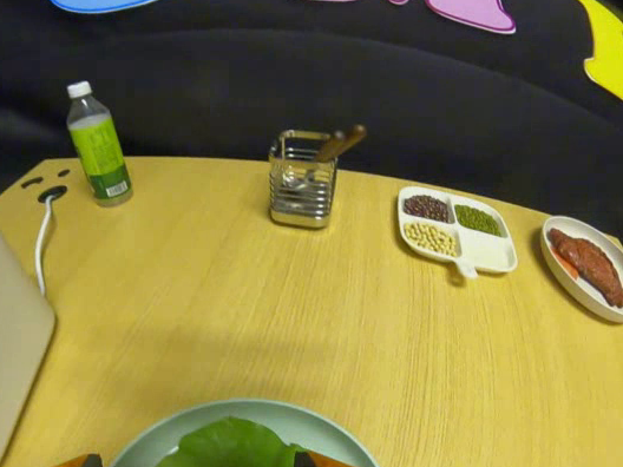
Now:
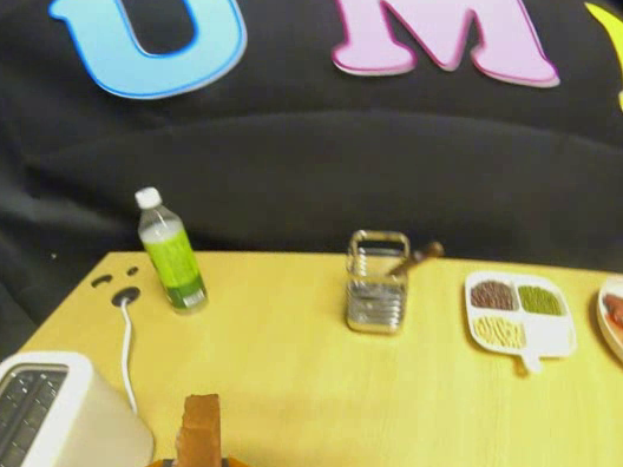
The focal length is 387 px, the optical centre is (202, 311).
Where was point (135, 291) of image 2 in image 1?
[62, 189]
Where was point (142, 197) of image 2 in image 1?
[73, 89]
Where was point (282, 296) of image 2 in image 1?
[207, 197]
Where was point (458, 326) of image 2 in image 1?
[388, 229]
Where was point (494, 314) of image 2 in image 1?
[427, 222]
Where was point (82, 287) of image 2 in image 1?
[12, 189]
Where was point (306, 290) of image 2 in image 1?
[232, 189]
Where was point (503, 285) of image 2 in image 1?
[439, 201]
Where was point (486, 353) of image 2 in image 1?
[418, 257]
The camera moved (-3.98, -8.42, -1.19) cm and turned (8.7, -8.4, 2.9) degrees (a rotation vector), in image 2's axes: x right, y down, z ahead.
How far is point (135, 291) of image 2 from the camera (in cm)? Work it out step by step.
Same point in image 1: (62, 189)
Lens distortion: too large to triangulate
Depth ≈ 70.0 cm
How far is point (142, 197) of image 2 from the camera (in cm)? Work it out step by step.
Same point in image 1: (73, 89)
Lens distortion: too large to triangulate
Depth ≈ 48.2 cm
